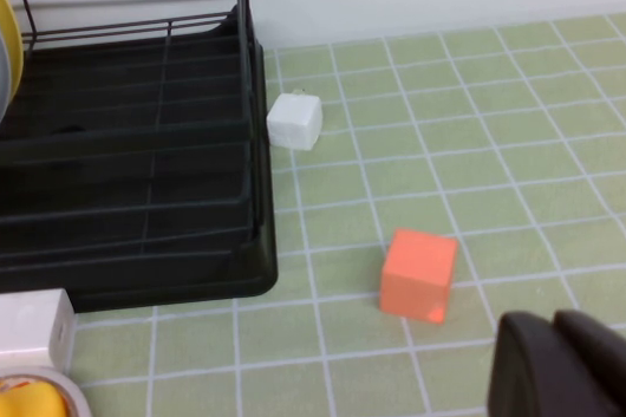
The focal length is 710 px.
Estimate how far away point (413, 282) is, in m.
0.41
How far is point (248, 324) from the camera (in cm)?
44.1
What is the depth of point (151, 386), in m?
0.41
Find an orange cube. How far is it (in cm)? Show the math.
Position in the image: (417, 275)
Endpoints: (408, 318), (424, 233)
Size in the image = sqrt((424 - 408)^2 + (318 - 233)^2) = 86 px
Real size: about 5.3 cm
Distance = focal length * real size / size in the image = 710 * 5.3 / 86 = 43.8 cm
